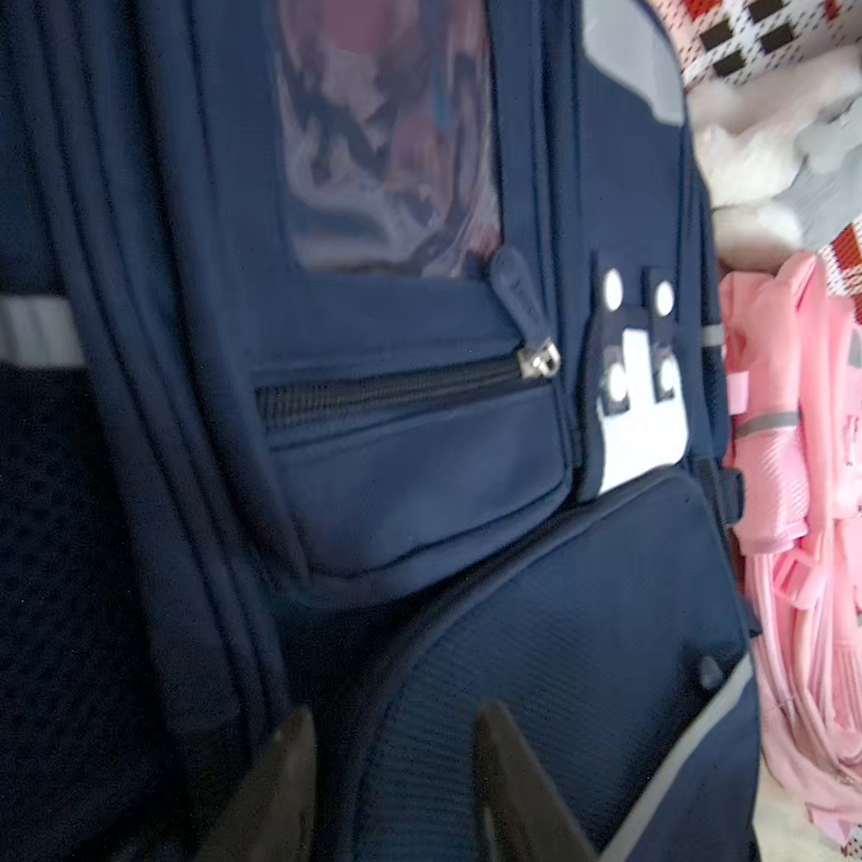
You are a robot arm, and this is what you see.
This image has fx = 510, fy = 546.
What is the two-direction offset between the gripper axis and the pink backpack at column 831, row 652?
right 31.5 centimetres / down 19.7 centimetres
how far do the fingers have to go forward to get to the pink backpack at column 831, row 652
19.5 centimetres
